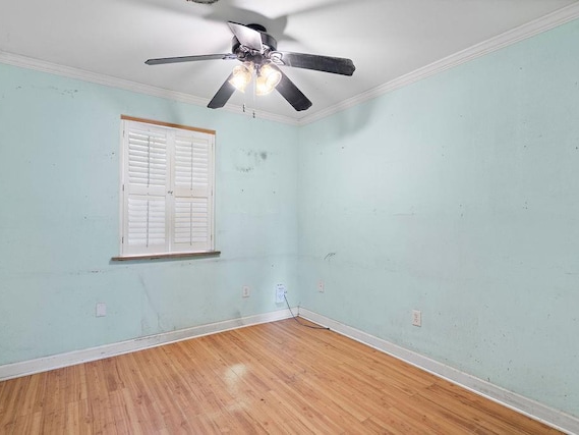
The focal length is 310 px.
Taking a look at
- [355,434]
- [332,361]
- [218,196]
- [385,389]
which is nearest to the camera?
[355,434]

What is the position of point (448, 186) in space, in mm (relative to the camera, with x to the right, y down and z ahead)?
(1206, -232, 2353)

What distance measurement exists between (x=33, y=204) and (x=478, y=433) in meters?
3.39

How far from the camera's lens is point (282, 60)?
6.19ft

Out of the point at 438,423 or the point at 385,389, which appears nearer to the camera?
the point at 438,423

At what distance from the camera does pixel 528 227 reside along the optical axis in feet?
6.30

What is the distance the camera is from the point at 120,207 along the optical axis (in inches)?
109

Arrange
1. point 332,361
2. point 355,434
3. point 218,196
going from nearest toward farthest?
1. point 355,434
2. point 332,361
3. point 218,196

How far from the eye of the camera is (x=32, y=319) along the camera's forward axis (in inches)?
96.8

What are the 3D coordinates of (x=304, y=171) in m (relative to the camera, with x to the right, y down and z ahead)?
(0.19, -0.56, 3.79)

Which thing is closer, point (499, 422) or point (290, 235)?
point (499, 422)

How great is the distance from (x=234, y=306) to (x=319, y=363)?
1.19m

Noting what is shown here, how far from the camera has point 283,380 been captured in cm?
234

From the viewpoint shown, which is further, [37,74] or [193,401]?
[37,74]

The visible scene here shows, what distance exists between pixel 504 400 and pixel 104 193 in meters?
3.36

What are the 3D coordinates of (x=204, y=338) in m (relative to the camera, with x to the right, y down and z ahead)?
(-0.84, 1.20, 3.11)

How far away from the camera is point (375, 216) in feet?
9.54

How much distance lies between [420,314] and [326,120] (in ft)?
7.24

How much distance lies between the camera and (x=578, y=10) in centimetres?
171

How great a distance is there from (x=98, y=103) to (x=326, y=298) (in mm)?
2878

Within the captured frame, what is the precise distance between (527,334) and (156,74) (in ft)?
10.9

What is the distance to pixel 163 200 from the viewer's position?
2.99 meters

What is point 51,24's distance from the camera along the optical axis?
6.48 feet
